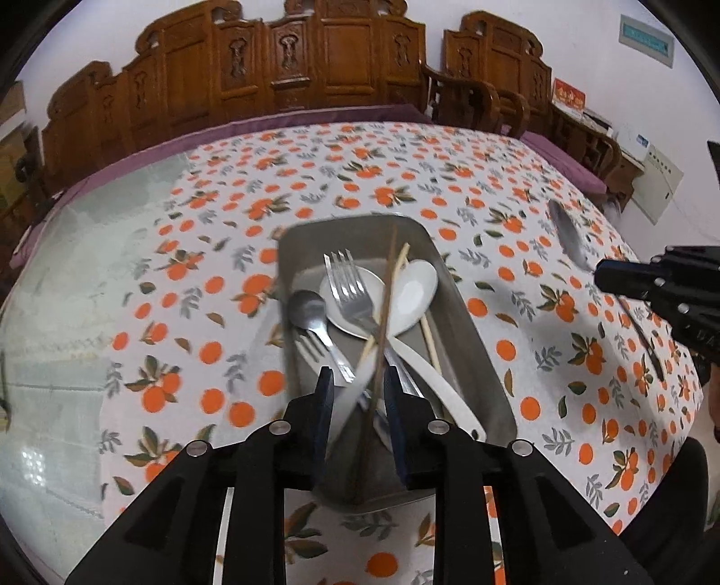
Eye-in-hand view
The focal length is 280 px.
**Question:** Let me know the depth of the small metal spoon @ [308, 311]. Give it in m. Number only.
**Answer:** 0.202

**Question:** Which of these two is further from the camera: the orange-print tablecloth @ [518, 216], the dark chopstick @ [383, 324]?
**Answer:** orange-print tablecloth

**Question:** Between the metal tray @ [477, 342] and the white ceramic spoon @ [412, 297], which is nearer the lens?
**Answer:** metal tray

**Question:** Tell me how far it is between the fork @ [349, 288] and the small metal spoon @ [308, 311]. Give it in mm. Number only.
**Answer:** 36

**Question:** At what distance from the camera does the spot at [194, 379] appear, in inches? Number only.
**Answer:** 7.5

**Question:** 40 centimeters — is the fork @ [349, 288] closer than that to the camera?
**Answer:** Yes.

